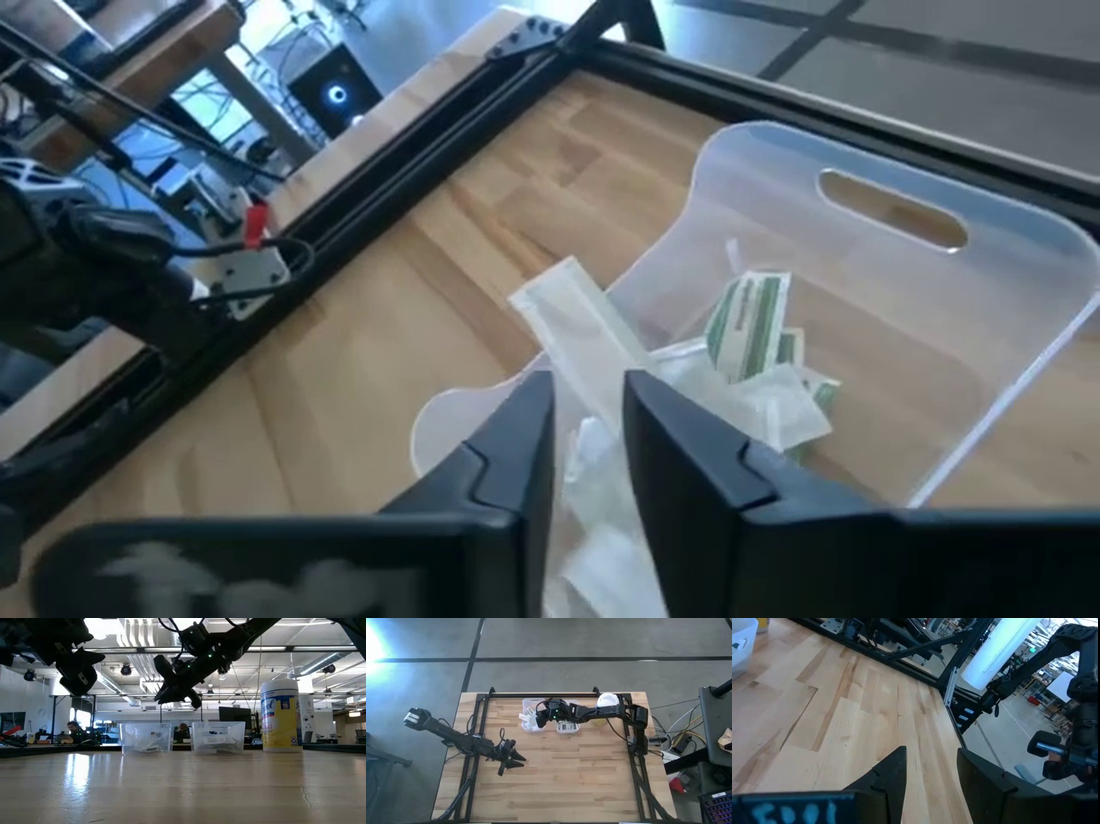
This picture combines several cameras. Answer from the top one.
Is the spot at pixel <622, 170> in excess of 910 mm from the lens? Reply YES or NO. NO
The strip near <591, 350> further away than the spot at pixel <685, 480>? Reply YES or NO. YES
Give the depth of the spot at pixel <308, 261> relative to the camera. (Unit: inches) about 16.6 in
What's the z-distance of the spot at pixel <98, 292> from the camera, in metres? about 0.343 m
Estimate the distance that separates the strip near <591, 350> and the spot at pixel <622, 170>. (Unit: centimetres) about 17.7 cm
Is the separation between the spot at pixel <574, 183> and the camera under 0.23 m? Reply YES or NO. NO
